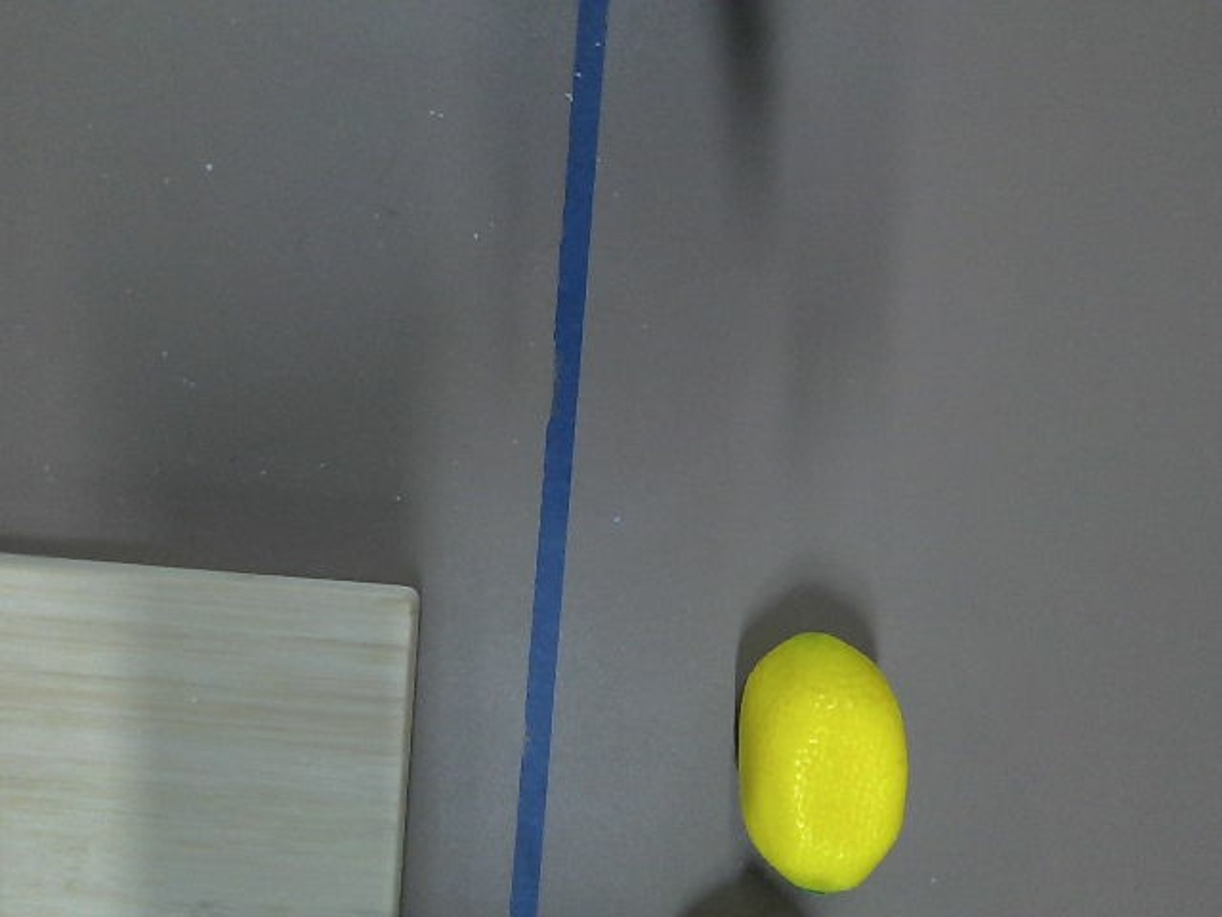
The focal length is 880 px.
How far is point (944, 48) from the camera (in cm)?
30.7
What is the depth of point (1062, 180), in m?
0.313
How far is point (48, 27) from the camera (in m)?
0.292
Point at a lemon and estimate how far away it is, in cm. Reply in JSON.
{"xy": [821, 725], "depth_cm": 28.6}
